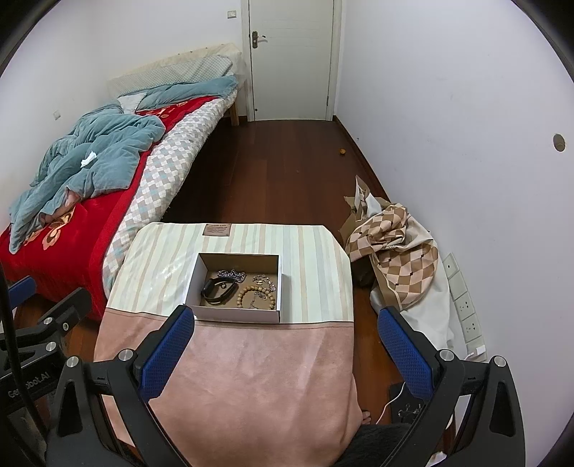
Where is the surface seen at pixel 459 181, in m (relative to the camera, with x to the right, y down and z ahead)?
(0.648, -0.232, 0.614)

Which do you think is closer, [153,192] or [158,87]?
[153,192]

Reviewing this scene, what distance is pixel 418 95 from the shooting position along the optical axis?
72.1 centimetres

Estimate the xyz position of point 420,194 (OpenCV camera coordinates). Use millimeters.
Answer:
(644, -237, 897)

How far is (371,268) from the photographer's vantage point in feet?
2.772

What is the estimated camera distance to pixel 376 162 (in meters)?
1.360

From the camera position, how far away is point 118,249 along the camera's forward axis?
0.502 metres

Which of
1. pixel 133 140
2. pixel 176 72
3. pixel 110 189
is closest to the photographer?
pixel 110 189

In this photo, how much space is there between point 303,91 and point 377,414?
2.599 m

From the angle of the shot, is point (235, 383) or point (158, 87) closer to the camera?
point (235, 383)

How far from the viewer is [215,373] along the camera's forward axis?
1.170ft

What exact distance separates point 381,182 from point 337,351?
4.040 feet

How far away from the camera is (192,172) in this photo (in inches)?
60.01

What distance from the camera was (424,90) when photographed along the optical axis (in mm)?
666

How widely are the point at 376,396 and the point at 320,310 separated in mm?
572

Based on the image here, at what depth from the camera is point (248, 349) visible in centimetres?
39.1

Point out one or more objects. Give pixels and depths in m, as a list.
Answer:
- cloth-covered table (229,359): 0.376 m

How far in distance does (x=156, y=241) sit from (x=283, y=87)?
2102 mm
